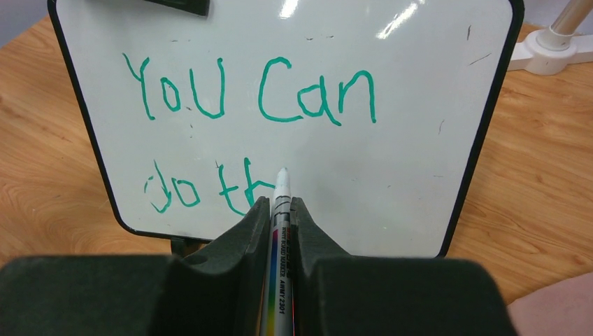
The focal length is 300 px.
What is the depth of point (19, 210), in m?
0.34
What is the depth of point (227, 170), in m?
0.26
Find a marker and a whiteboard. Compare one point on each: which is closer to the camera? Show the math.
Marker: pixel (280, 299), depth ≈ 9.5 cm
Whiteboard: pixel (338, 89), depth ≈ 21.5 cm
Compare the depths: 9.5 < 21.5
Answer: marker
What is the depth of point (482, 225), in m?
0.29
